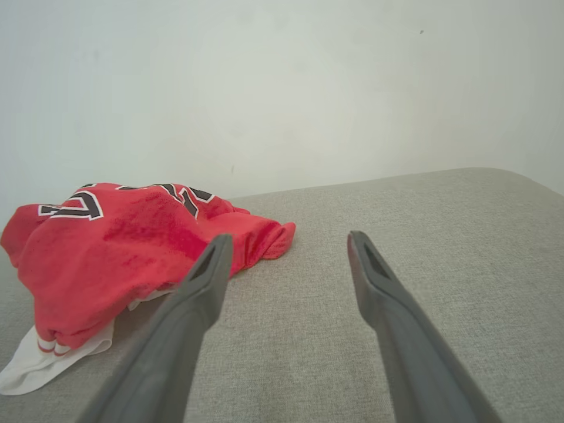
**Question:** What's the range from the camera to the jersey at (118, 258), in inches?
**Answer:** 8.0 in

**Question:** how far away is point (275, 14) from the camera in this shot
Measure in inches.
**Answer:** 19.7 in

**Question:** Checking: how far is point (10, 408) from my camera right now, in inches?
**Answer:** 7.4 in

**Question:** What's the distance between point (284, 227) and the jersey at (118, 258), in inches?
**Answer:** 5.6 in

**Question:** Tell me which of point (327, 325) and point (218, 299) sits nearer to the lens.
**Answer:** point (218, 299)

**Question:** What's the 3D distance point (210, 346) to point (327, 325), in inches?
**Answer:** 3.4 in

